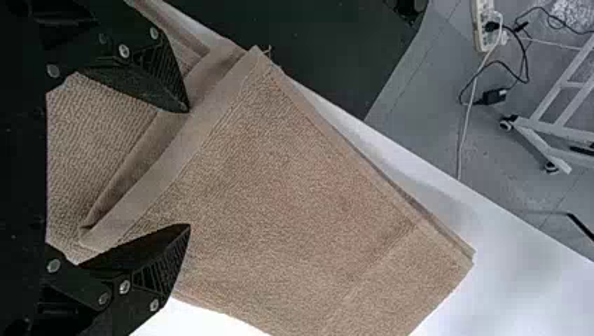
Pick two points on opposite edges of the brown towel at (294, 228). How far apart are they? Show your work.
Real size ≈ 16.3 cm
Edges: (217, 310), (361, 158)
Apparent size = √((361 - 217)² + (310 - 158)²) = 209 px
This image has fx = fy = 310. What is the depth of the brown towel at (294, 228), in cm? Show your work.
Distance = focal length · real size / apparent size = 310 · 16.3 / 209 = 24.2 cm
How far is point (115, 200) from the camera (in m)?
0.19
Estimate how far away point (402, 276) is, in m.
0.29
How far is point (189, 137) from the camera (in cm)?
19.3
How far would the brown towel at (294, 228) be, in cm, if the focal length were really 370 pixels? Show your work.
Distance = focal length · real size / apparent size = 370 · 16.3 / 209 = 28.9 cm
